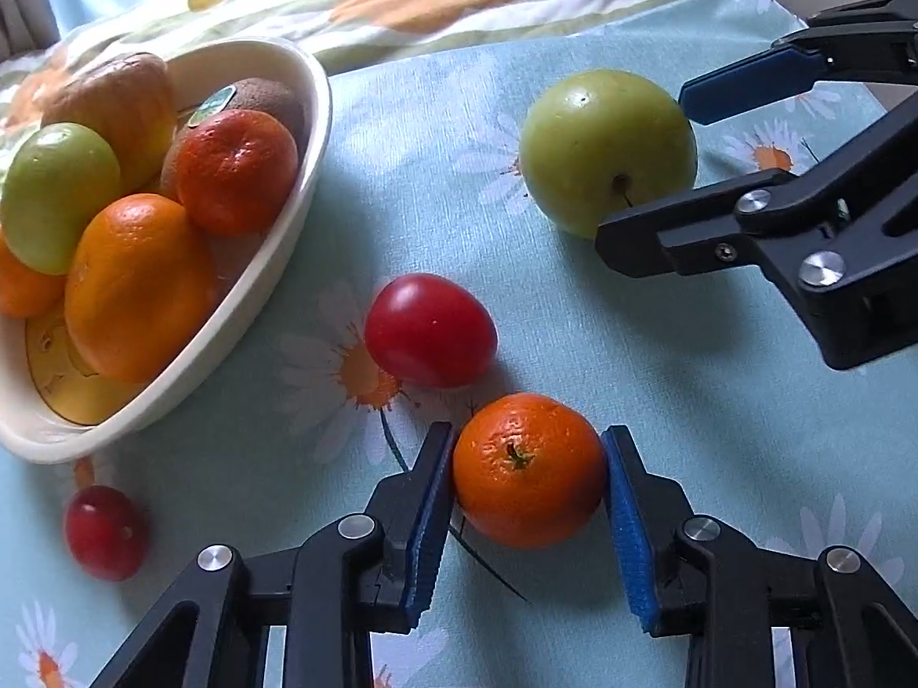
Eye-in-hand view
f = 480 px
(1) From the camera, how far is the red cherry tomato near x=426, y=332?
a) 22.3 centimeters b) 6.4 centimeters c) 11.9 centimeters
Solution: c) 11.9 centimeters
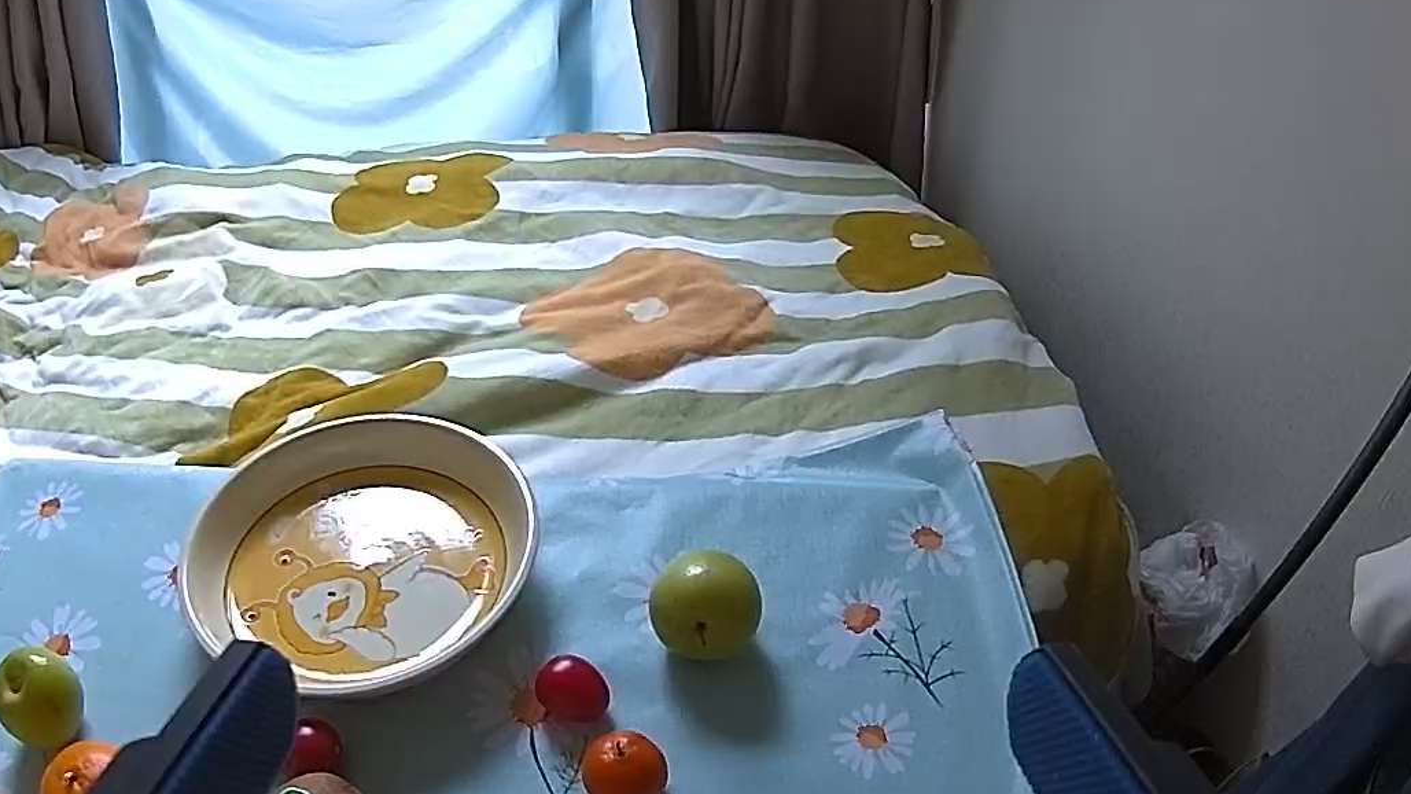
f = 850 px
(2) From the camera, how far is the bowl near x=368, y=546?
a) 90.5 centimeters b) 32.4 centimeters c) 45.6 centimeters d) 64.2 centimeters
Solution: c) 45.6 centimeters
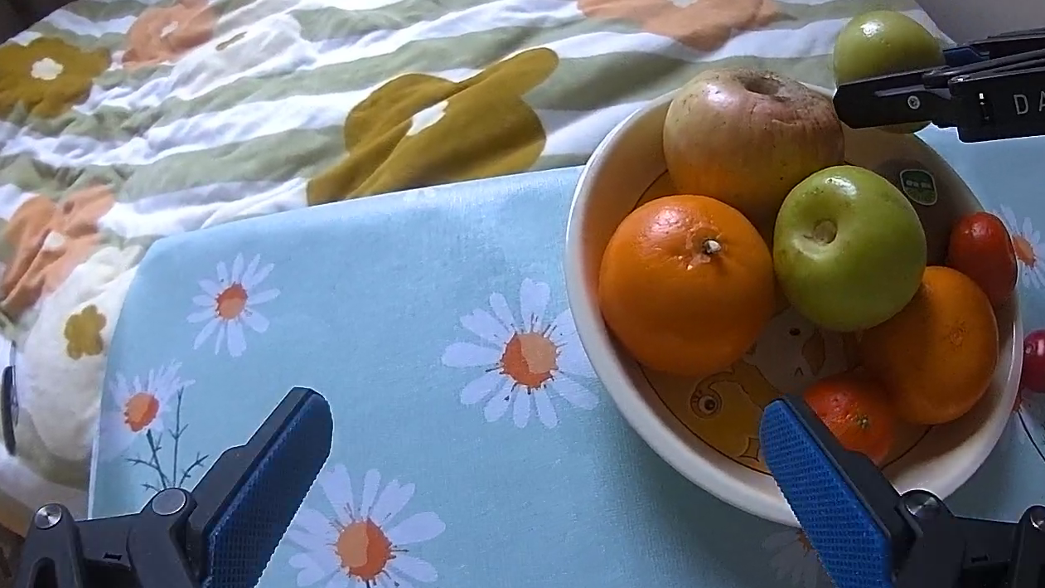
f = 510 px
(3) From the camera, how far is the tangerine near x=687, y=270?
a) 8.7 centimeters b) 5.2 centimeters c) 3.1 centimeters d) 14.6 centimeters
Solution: d) 14.6 centimeters
